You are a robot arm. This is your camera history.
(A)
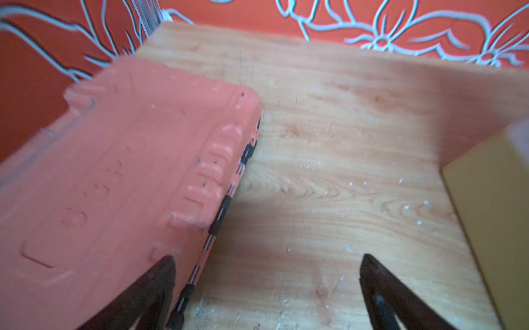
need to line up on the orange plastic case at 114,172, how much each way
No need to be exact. About 12 cm to the left and 1 cm up.
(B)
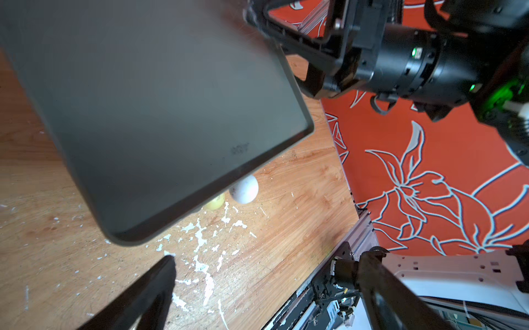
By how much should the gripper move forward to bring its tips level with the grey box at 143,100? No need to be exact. Roughly 5 cm ahead of the tips.
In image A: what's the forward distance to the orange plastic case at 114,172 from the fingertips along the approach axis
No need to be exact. I'd say 7 cm.
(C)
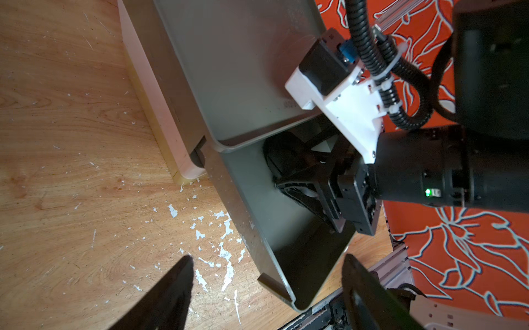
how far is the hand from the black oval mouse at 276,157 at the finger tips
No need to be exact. The gap is 14 cm.
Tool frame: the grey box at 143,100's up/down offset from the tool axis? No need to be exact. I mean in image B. Moving 7 cm up aligns it.
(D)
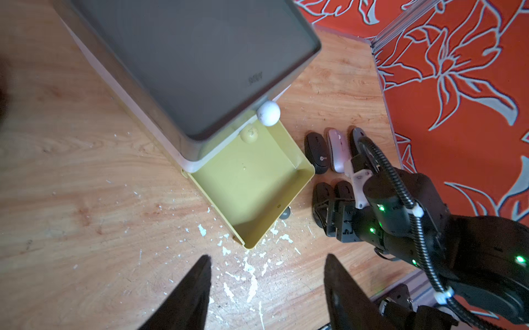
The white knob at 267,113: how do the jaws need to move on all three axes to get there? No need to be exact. That's 0 cm to the right, 4 cm up and 15 cm forward.
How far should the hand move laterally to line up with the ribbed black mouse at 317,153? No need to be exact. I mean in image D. 12 cm to the right, approximately.
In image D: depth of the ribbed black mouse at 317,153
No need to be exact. The depth is 45 cm.
